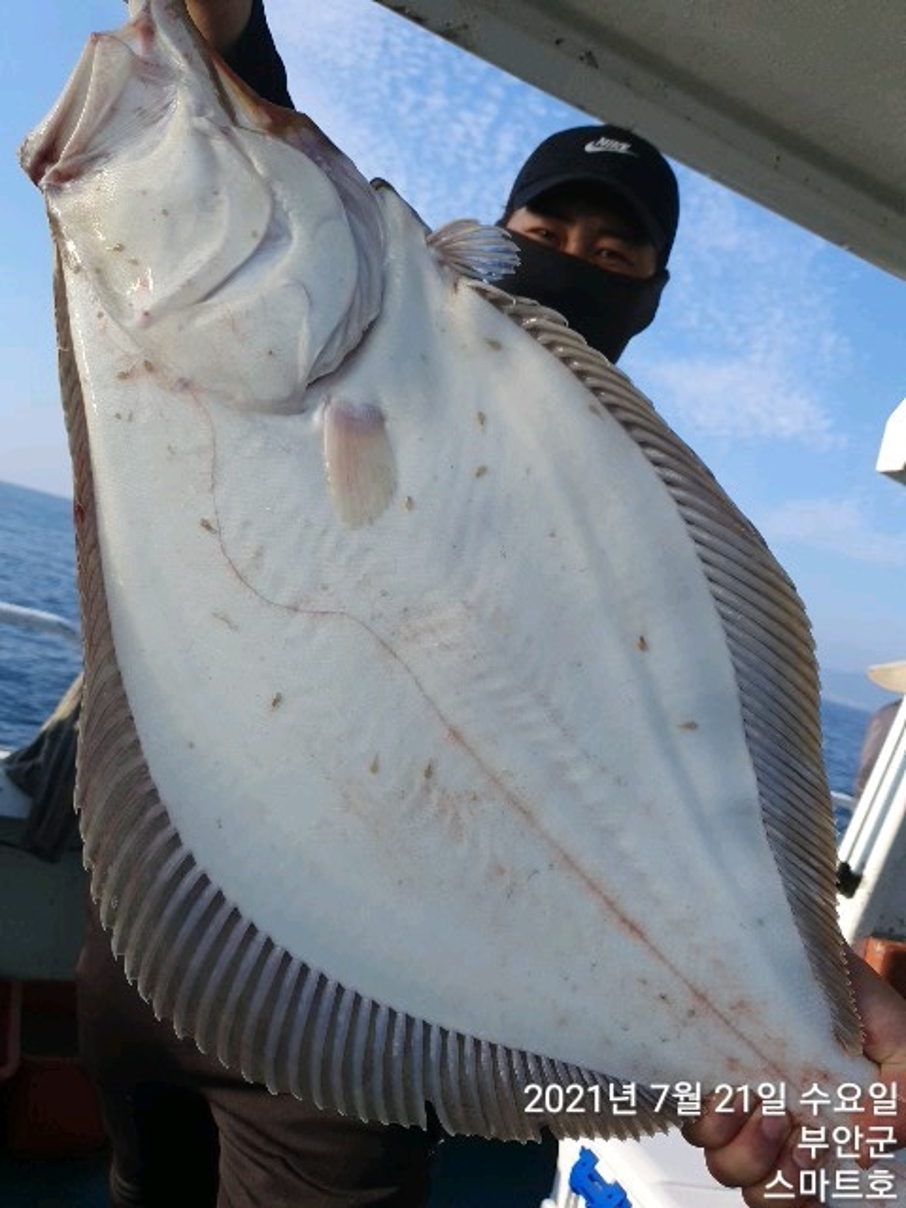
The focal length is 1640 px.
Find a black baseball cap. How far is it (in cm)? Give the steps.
Location: (608, 170)
Edge pixels: (533, 151), (678, 201)
Size in pixels = √((678 - 533)² + (201 - 151)²) = 153 px
Actual size ≈ 17.5 cm
Distance from the camera = focal length · actual size / size in pixels = 1640 · 17.5 / 153 = 187.6 cm
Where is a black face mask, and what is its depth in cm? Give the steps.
Location: (586, 295)
Edge pixels: (520, 265), (650, 321)
Size in pixels = √((650 - 520)² + (321 - 265)²) = 142 px
Actual size ≈ 16.0 cm
Distance from the camera = focal length · actual size / size in pixels = 1640 · 16.0 / 142 = 184.8 cm
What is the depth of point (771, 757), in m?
1.280
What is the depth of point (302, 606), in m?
1.221
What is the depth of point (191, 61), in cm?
121.6
